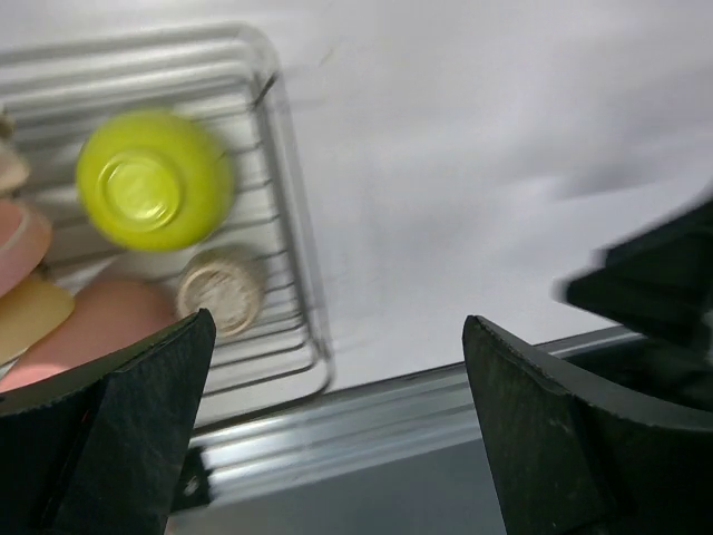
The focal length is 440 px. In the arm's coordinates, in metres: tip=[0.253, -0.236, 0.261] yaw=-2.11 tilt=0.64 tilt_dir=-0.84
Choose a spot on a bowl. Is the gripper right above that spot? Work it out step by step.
Bowl: at (154, 175)
Spot straight below the gripper: (290, 213)
Error right in the picture: about -0.094 m
Error up in the picture: about 0.039 m
Picture right, in the arm's axes = (cos(yaw), sin(yaw)) = (cos(-2.11), sin(-2.11)) = (-0.513, -0.858)
Picture up, in the arm's axes = (-sin(yaw), cos(yaw)) = (0.858, -0.513)
Move = error right * picture right + error up * picture up = -0.094 * (-0.513, -0.858) + 0.039 * (0.858, -0.513) = (0.082, 0.061) m
Target = tip + move = (0.253, -0.236) + (0.082, 0.061) = (0.335, -0.175) m
Length of the move = sqrt(0.082^2 + 0.061^2) = 0.102 m
Lined up (within 0.02 m)? 0.102 >= 0.02, so no
